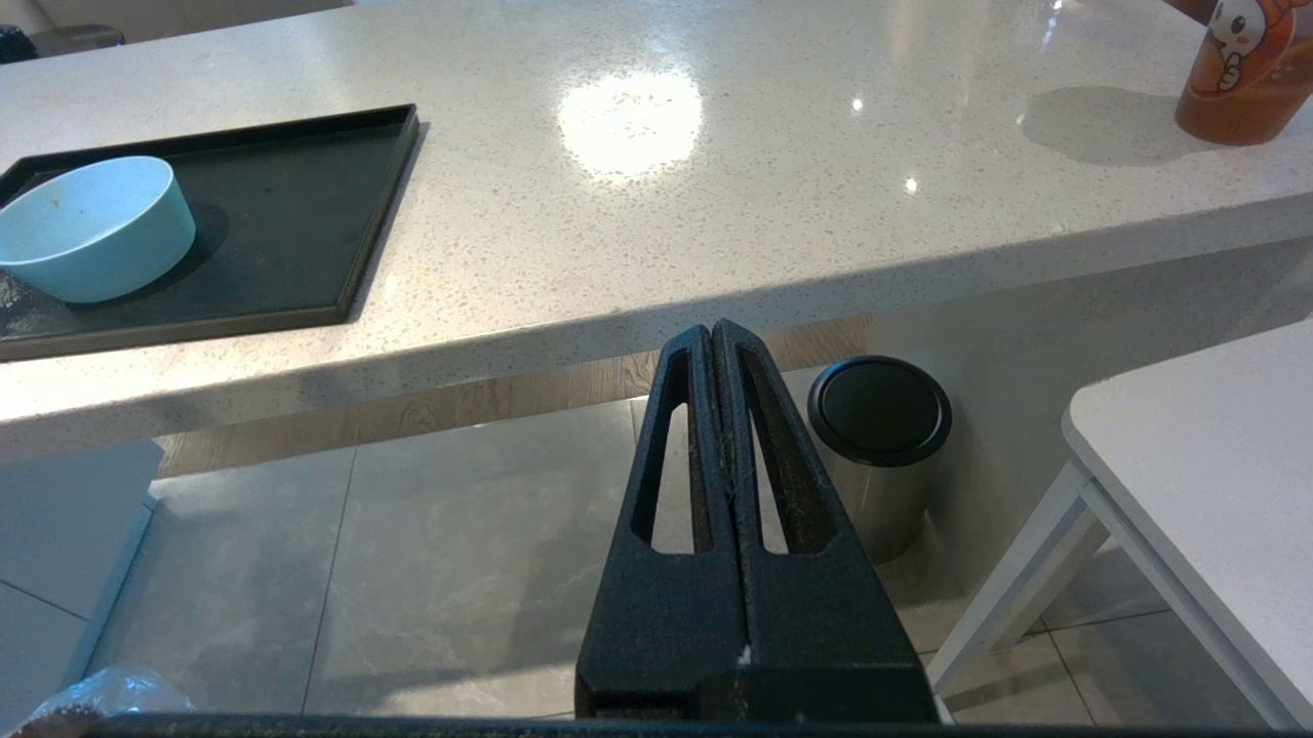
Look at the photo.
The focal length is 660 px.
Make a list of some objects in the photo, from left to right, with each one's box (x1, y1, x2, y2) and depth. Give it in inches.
1. black tray: [0, 105, 419, 360]; 19.1 in
2. light blue bowl: [0, 156, 196, 302]; 19.2 in
3. metal trash can: [807, 356, 952, 564]; 37.4 in
4. white chair: [927, 320, 1313, 729]; 16.5 in
5. orange cup: [1176, 0, 1313, 145]; 15.6 in

